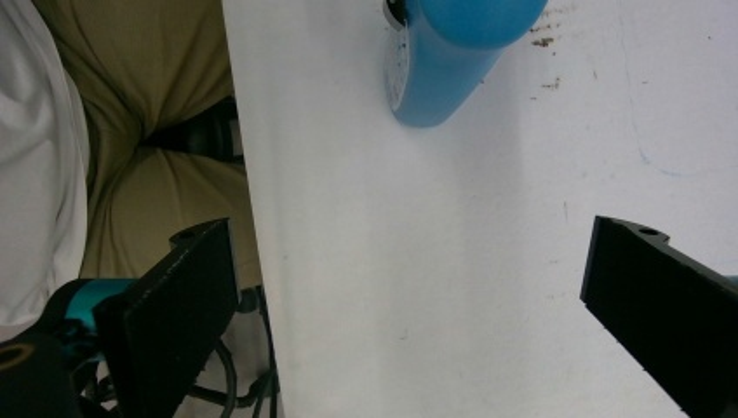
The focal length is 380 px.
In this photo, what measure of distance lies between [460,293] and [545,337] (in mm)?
74

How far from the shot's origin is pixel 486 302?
287 mm

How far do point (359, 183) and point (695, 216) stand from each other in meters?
0.260

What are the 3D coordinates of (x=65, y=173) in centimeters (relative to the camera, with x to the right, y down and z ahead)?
(-29.1, -3.4, 36.0)

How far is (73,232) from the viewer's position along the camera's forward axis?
369mm

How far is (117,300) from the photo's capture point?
6.2cm

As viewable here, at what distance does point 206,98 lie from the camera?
1.550 feet

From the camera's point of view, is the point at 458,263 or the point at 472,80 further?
the point at 458,263

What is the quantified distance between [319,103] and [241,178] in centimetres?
19.8

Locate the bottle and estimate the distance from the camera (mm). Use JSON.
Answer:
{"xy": [444, 60], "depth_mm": 155}

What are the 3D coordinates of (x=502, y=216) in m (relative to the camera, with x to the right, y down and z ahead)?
(0.102, 0.006, 0.288)

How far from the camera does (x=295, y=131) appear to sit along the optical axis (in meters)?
0.286

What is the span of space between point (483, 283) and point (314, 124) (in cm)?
17.5

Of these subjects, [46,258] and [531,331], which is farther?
[46,258]

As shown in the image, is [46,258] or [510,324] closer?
[510,324]

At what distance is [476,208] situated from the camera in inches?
11.32

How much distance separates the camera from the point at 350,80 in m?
0.287

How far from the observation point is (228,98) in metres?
0.537
